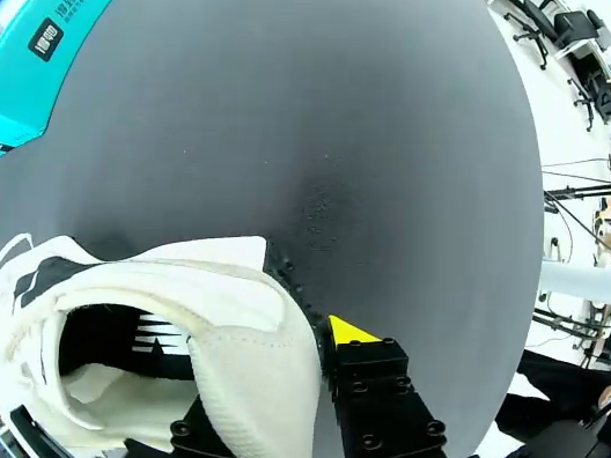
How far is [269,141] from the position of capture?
7.44 inches

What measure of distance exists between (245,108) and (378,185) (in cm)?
13.1

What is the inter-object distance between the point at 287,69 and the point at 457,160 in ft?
0.60

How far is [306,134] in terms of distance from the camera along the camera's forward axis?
7.51 inches

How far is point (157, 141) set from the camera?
7.18 inches

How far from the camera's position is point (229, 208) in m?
0.19

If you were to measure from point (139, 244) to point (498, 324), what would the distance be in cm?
39.0

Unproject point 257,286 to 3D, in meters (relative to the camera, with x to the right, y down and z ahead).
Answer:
(-0.018, 0.021, 0.087)

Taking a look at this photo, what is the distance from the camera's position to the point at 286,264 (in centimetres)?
19.1

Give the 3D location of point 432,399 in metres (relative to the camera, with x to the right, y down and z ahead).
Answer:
(0.145, 0.199, 0.204)

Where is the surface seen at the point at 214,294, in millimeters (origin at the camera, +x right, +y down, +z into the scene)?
(-31, 23, 78)

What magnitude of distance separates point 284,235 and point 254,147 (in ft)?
0.25

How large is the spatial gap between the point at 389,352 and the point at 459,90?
10.77 inches

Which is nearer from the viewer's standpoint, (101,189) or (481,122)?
(101,189)

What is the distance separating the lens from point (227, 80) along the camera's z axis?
0.607 feet

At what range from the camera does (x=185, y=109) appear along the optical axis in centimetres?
18.3

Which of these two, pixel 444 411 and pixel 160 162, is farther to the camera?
pixel 444 411

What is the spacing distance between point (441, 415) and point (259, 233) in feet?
1.03

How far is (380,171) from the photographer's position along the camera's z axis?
195mm

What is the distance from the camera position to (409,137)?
19.7 cm
